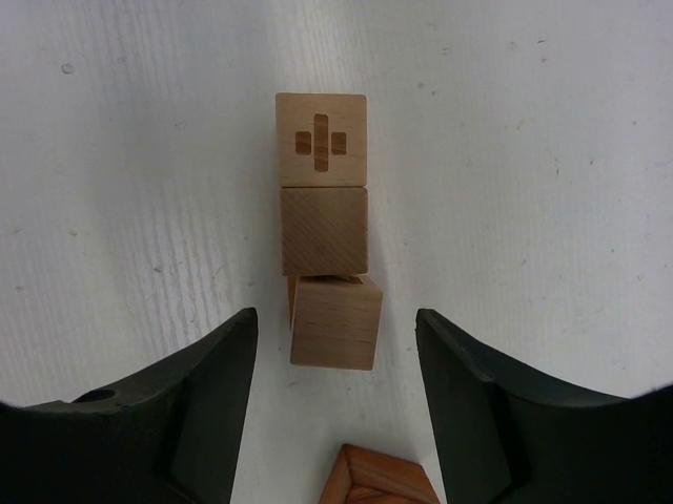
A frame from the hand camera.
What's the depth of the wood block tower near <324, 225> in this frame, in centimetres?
13.7
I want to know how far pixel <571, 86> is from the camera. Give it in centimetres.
18.3
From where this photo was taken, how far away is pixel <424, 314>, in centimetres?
13.6
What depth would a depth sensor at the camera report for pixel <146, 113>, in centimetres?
16.5
